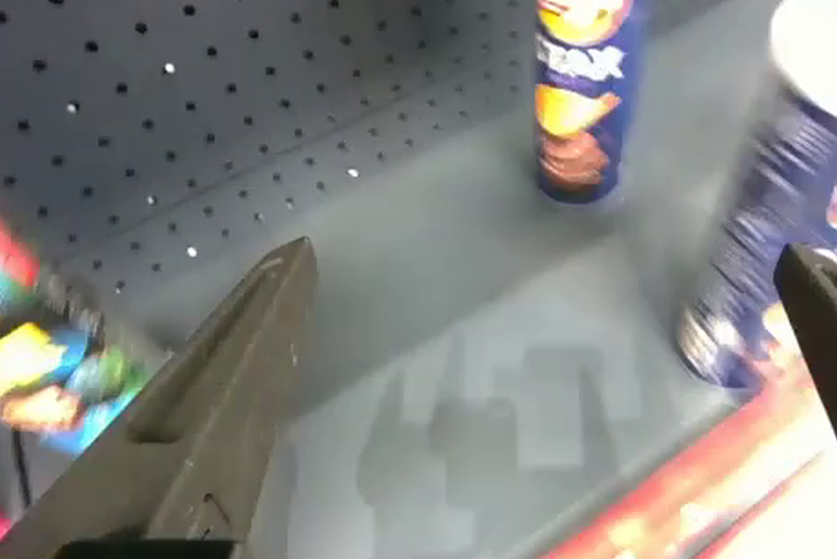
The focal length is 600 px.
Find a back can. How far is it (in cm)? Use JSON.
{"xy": [583, 77], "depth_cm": 33.9}
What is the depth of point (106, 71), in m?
0.312
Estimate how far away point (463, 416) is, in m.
0.346
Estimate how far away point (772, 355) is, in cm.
31.0
